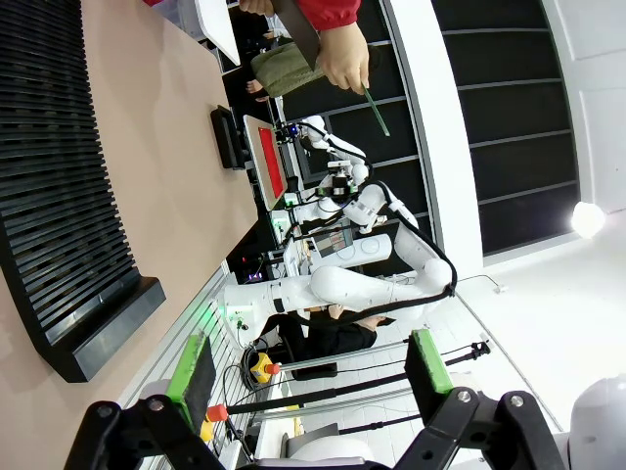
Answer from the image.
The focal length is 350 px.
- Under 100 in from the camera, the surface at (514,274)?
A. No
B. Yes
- A
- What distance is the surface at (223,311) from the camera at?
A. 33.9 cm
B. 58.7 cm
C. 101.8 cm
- C
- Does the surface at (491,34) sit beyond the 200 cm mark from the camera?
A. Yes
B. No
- A
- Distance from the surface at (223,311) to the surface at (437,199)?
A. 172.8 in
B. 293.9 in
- A
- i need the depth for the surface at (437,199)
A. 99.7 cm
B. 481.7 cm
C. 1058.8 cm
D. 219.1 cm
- B
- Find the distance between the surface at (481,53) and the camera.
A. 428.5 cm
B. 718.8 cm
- A
